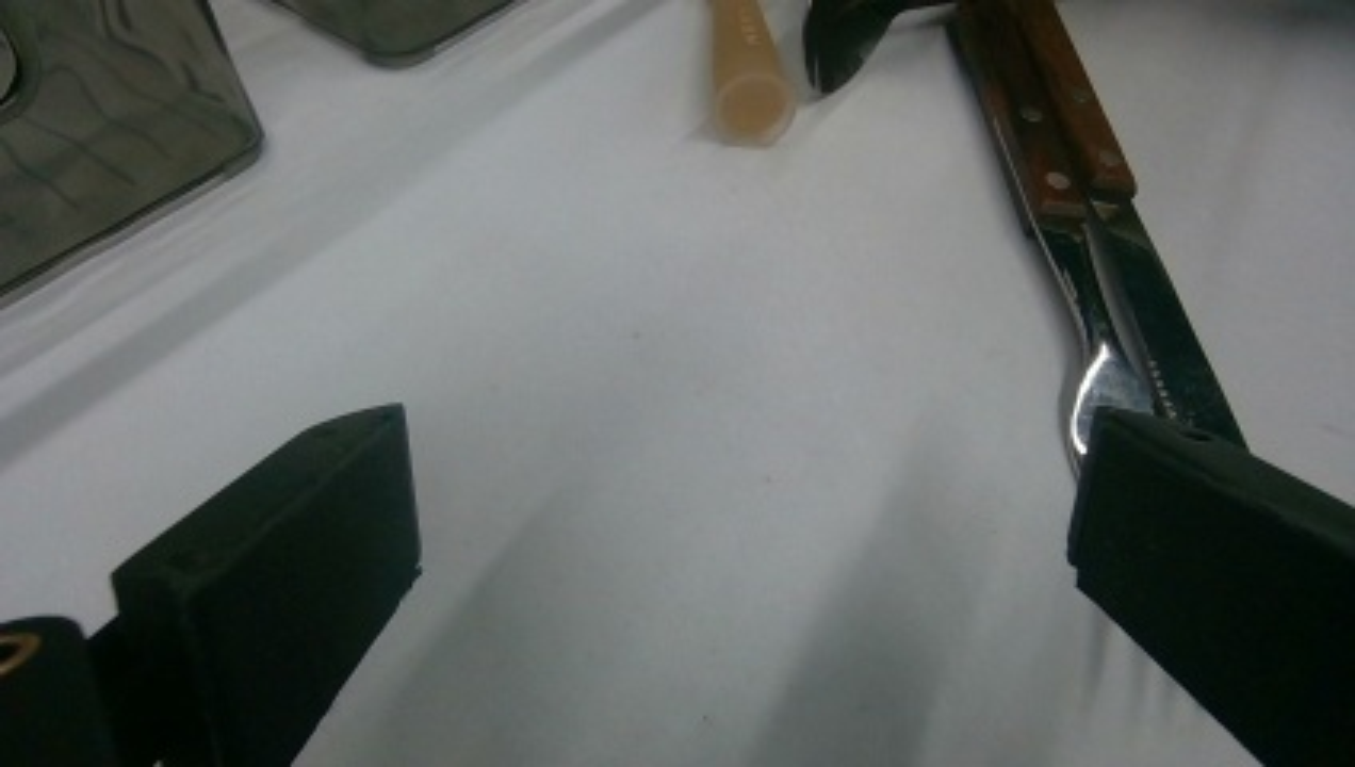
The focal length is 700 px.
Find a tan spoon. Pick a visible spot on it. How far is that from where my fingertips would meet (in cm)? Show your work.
Where the fingertips would meet: pixel (736, 429), depth ≈ 11.4 cm
Tan spoon: pixel (755, 94), depth ≈ 17.0 cm
Forward = object depth - fingertip depth = 17.0 - 11.4 = 5.6 cm
Right of the fingertips ≈ 1.0 cm
Down from the fingertips ≈ -7.9 cm
Distance = √(forward² + right² + down²) = √(5.6² + 1.0² + (-7.9)²) = 9.7 cm
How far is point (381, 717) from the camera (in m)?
0.100
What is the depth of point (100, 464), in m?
0.115
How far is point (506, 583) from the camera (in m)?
0.112
